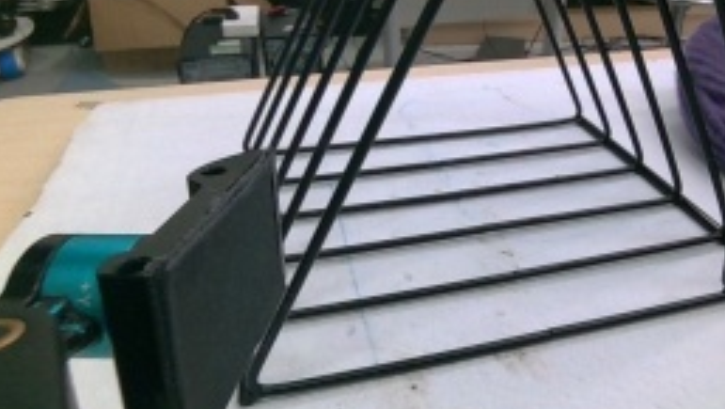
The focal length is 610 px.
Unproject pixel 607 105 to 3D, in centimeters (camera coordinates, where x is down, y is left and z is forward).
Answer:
(-6.2, -15.5, 36.7)

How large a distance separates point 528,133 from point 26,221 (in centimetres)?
24.7

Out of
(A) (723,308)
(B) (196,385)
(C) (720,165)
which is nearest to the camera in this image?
(B) (196,385)

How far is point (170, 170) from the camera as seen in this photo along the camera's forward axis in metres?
0.322

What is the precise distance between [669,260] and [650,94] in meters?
0.067

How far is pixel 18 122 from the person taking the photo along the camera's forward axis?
1.413ft

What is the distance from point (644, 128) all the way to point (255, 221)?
302 mm

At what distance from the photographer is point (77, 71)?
2.540m

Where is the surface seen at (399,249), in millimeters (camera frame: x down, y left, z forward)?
(18, -16, 249)

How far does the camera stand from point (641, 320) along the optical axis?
0.203 meters

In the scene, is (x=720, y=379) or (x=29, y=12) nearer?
(x=720, y=379)

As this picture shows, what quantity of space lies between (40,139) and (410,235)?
0.888ft

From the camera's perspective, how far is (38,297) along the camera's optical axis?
0.264ft

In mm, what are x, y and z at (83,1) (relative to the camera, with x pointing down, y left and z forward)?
(-907, 1224, 2834)

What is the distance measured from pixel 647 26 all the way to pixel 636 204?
2582 mm

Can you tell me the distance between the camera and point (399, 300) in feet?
0.730

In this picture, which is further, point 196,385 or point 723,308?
point 723,308

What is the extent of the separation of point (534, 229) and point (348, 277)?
81 mm

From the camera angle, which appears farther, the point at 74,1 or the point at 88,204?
the point at 74,1

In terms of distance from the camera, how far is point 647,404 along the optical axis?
0.174 m

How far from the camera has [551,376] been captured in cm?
18.6

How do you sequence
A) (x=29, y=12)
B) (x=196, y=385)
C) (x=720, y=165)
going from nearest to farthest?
1. (x=196, y=385)
2. (x=720, y=165)
3. (x=29, y=12)

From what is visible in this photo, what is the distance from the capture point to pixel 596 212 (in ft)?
0.848
